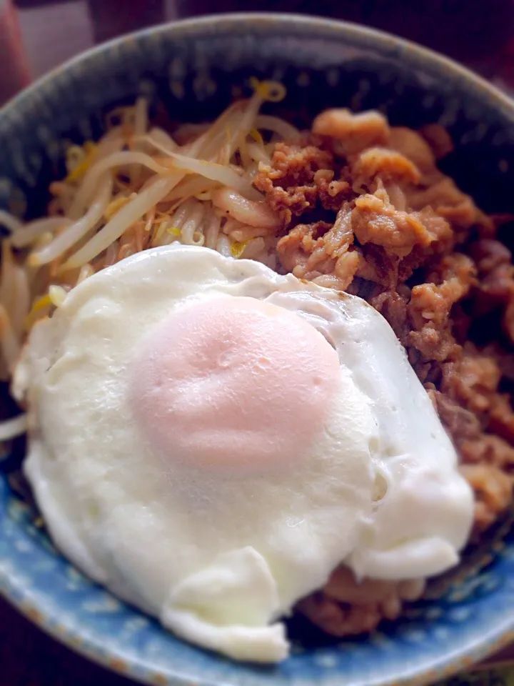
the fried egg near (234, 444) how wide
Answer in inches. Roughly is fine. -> I'd put it at 4in.
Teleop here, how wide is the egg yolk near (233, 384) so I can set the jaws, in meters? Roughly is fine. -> Roughly 0.04m.
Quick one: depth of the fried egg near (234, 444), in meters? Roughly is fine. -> Looks like 0.18m.
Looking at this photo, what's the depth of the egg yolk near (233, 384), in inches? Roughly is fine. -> I'd say 7in.
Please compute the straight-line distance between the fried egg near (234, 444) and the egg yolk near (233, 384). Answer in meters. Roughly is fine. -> ~0.01m
